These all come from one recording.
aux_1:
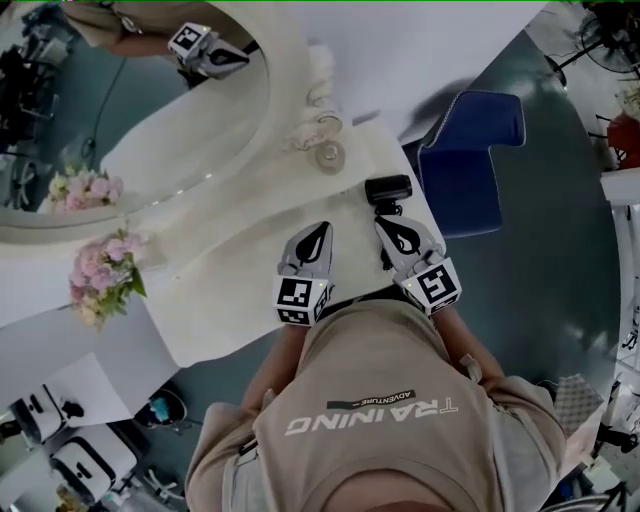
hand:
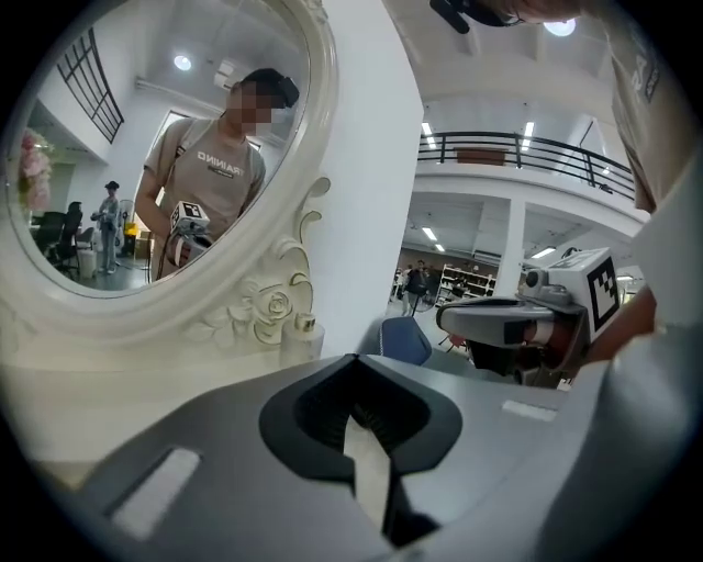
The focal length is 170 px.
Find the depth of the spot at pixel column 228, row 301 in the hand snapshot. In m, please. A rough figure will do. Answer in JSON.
{"answer_m": 0.19}
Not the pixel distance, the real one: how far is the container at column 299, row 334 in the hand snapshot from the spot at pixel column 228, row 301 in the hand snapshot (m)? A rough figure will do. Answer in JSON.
{"answer_m": 0.11}
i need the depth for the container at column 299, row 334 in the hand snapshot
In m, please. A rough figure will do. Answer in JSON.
{"answer_m": 0.23}
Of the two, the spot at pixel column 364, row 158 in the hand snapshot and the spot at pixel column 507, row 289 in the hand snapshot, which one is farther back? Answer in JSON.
{"answer": "spot at pixel column 507, row 289 in the hand snapshot"}
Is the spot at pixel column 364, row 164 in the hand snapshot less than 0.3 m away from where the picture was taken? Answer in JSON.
{"answer": false}
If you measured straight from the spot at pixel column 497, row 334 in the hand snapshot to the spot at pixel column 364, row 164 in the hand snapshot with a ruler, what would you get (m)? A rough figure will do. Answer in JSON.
{"answer_m": 0.47}
